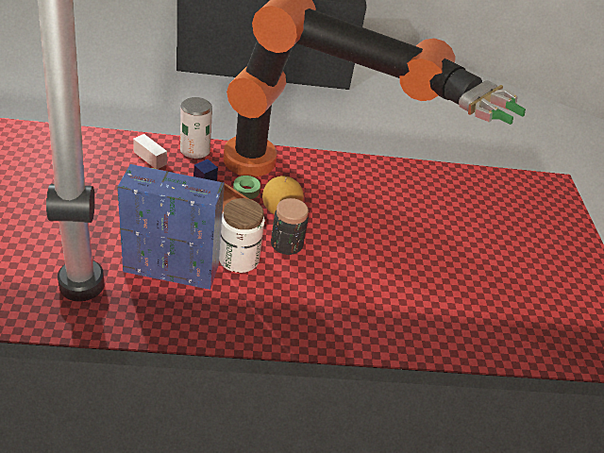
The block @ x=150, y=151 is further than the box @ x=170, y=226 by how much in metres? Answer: 0.30
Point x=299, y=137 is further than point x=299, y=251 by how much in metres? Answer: 1.52
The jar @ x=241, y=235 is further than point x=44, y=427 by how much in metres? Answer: 0.29
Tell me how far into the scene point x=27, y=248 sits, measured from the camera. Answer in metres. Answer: 1.24
